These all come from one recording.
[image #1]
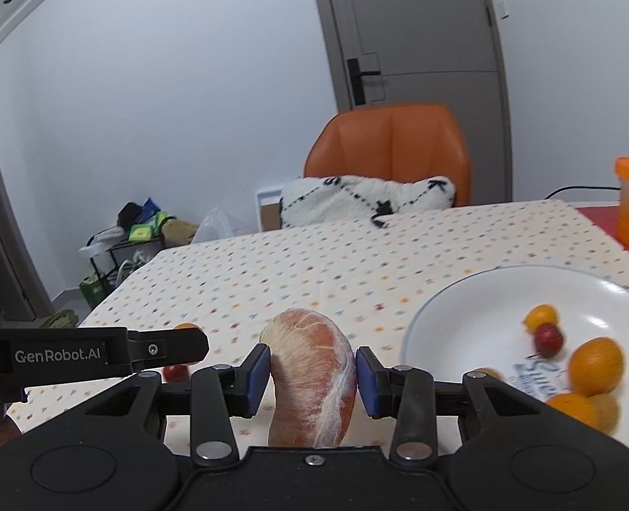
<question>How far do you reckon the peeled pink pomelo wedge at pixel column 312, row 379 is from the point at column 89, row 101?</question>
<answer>About 227.6 centimeters.</answer>
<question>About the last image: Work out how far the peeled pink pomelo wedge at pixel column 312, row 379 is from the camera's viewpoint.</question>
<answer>About 12.1 centimeters.</answer>
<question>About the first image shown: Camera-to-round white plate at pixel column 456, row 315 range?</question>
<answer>About 23.6 centimeters.</answer>
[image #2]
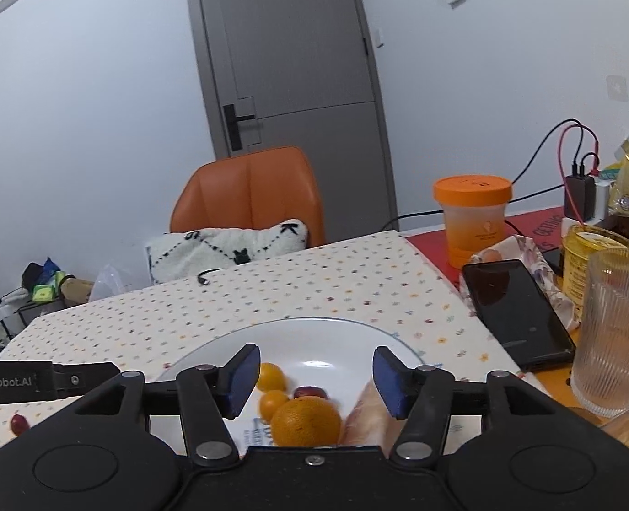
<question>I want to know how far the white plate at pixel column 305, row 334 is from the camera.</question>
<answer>About 28.0 centimeters.</answer>
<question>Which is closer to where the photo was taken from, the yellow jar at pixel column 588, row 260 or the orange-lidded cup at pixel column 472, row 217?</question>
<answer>The yellow jar.</answer>
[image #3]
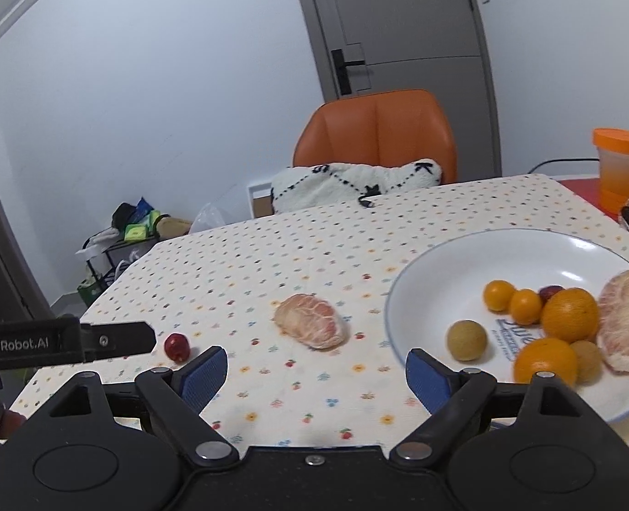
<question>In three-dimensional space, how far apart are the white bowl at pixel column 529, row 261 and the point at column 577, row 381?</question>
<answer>About 13.0 centimeters.</answer>
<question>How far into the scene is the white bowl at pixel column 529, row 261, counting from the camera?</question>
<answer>About 25.1 centimeters.</answer>
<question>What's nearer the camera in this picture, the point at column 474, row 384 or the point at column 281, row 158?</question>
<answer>The point at column 474, row 384.</answer>
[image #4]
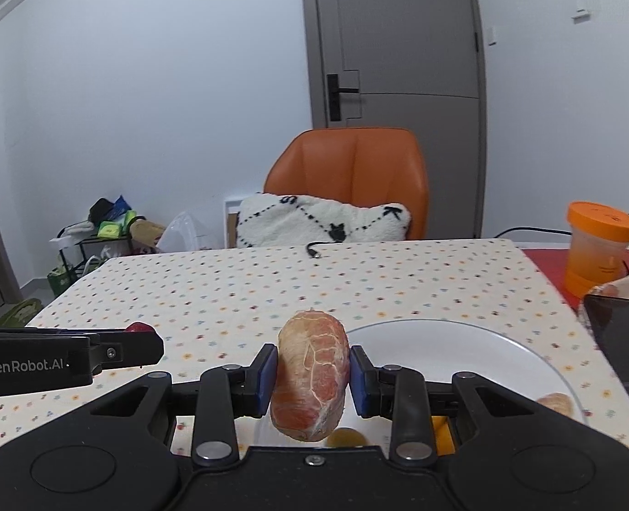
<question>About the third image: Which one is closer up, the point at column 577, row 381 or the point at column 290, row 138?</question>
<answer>The point at column 577, row 381.</answer>
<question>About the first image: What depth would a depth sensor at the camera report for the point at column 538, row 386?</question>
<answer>About 17.8 centimeters.</answer>
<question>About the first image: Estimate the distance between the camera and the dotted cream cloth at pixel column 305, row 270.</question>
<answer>About 40.9 centimeters.</answer>
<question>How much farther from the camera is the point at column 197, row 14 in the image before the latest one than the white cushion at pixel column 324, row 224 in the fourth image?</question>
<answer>52.1 centimeters.</answer>
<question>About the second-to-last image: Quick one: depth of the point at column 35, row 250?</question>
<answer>About 205.4 centimeters.</answer>
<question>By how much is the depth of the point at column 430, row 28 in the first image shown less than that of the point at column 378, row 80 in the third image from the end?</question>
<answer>27.7 centimeters.</answer>
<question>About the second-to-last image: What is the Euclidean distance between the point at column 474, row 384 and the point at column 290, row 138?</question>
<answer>About 173.9 centimeters.</answer>
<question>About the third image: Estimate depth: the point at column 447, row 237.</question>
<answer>About 36.2 centimeters.</answer>
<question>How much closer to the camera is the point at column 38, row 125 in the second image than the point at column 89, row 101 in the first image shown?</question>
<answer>27.5 centimeters.</answer>
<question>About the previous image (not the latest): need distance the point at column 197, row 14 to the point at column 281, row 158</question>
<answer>About 94.2 centimeters.</answer>
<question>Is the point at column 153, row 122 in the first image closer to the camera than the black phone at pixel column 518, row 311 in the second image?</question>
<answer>No.</answer>
